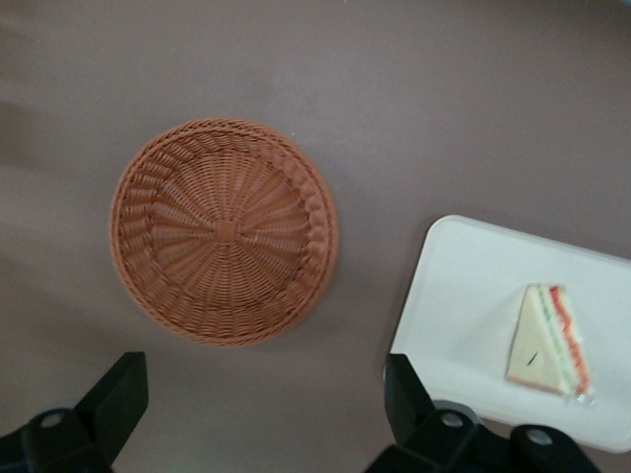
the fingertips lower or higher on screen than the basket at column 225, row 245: Lower.
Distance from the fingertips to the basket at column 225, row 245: 402 millimetres.
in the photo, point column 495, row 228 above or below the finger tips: Above.
